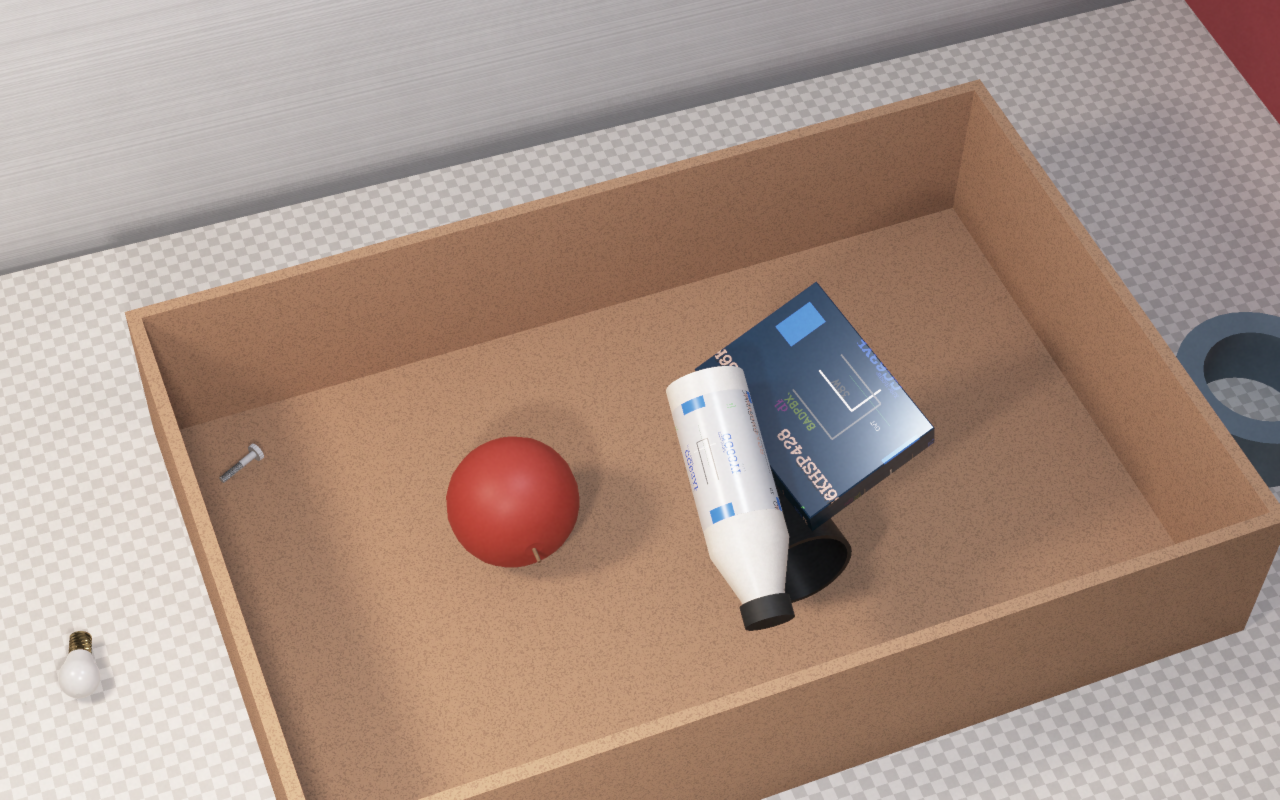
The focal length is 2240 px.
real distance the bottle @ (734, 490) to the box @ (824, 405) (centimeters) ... 9
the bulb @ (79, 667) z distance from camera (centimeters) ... 135
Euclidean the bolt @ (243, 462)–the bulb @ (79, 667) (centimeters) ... 18
